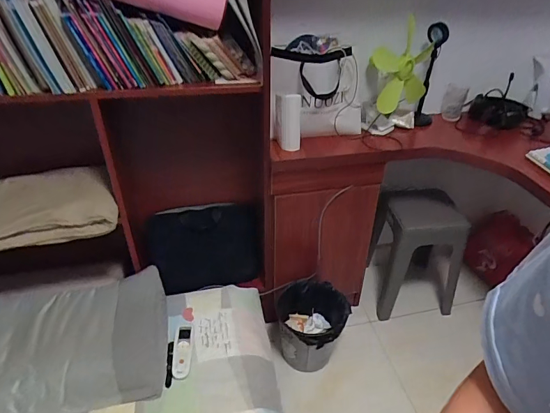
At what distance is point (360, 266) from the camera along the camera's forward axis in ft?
5.311

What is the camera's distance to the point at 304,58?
1122mm

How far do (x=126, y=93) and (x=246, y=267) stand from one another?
75.6cm

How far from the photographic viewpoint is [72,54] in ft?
3.182

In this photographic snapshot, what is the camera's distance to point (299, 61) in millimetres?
1172

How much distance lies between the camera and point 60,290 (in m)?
1.348

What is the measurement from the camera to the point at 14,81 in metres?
0.977

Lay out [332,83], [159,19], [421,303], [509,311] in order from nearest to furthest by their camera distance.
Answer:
1. [509,311]
2. [159,19]
3. [332,83]
4. [421,303]

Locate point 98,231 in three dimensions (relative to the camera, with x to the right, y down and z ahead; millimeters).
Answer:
(-510, 72, 1183)

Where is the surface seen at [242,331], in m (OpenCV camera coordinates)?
(-0.102, 0.408, 1.293)

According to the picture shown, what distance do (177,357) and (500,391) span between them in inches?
41.58

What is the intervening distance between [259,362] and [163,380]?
280 mm

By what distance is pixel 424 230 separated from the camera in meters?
1.487

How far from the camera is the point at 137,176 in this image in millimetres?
1439

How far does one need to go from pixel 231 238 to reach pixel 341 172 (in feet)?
1.548

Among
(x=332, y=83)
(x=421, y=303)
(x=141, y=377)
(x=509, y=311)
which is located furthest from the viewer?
(x=421, y=303)

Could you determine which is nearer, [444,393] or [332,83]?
[332,83]

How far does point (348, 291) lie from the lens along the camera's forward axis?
166.3 centimetres

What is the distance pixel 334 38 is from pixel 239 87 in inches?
16.93

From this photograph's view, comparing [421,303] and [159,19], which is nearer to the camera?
[159,19]

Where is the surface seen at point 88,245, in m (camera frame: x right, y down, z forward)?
(-0.658, 0.138, 1.448)

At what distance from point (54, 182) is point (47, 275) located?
488 millimetres

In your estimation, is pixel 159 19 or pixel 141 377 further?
pixel 141 377
